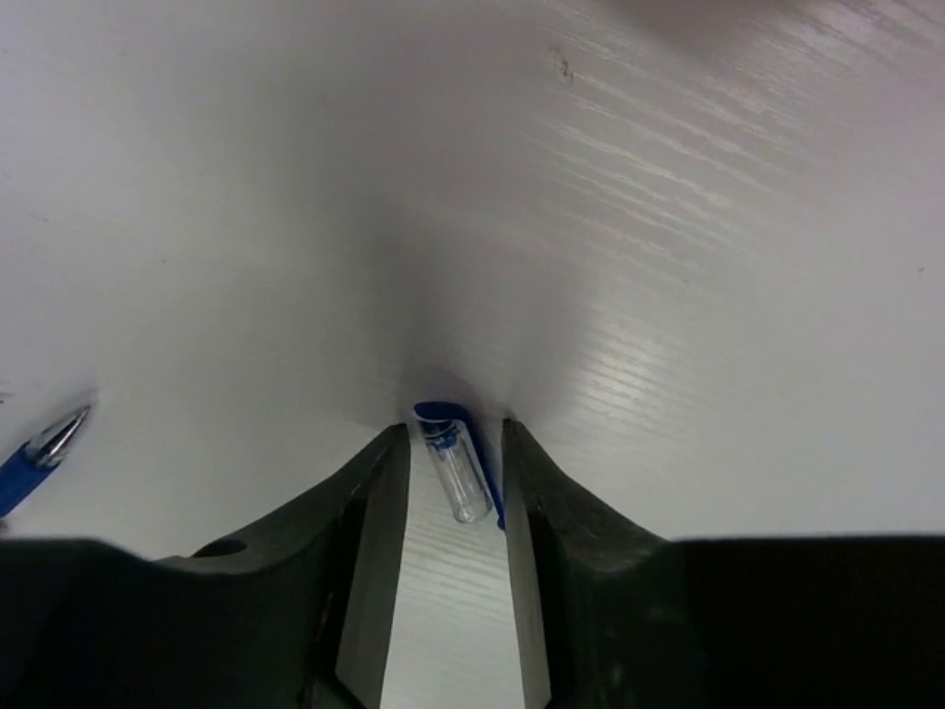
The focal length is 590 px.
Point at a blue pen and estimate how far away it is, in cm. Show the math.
Position in the image: (47, 449)
Edge pixels: (27, 442), (54, 470)
Size in pixels = sqrt((54 - 27)^2 + (470 - 442)^2) = 39 px
Real size ≈ 1.0 cm
Distance from the camera = focal length * real size / size in pixels = 590 * 1.0 / 39 = 15.1 cm
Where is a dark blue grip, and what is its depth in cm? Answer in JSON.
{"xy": [21, 479], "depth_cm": 16.1}
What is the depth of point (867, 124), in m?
0.108
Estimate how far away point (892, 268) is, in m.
0.121
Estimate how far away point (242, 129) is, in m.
0.116
